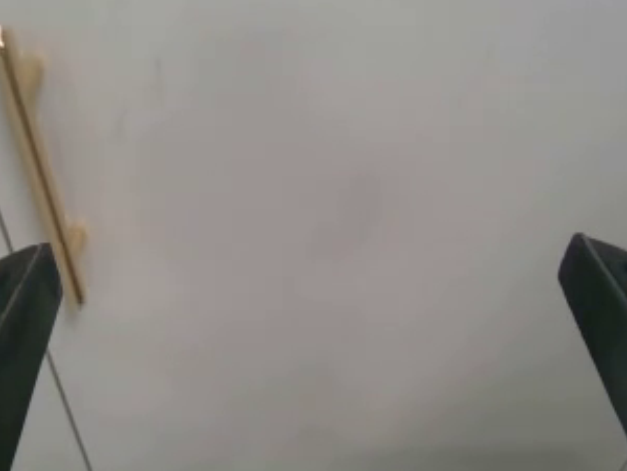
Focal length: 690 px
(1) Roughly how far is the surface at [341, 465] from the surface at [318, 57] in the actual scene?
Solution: 31.3cm.
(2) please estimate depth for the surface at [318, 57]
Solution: 26.9cm.
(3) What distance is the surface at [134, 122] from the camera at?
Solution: 28.4cm.
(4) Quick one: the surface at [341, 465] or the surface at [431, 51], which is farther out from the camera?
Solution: The surface at [341, 465].
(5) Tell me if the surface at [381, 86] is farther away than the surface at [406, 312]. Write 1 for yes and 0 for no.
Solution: 0
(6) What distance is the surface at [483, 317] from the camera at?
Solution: 37.3cm.
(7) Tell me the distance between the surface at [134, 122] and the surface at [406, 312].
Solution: 17.6cm.
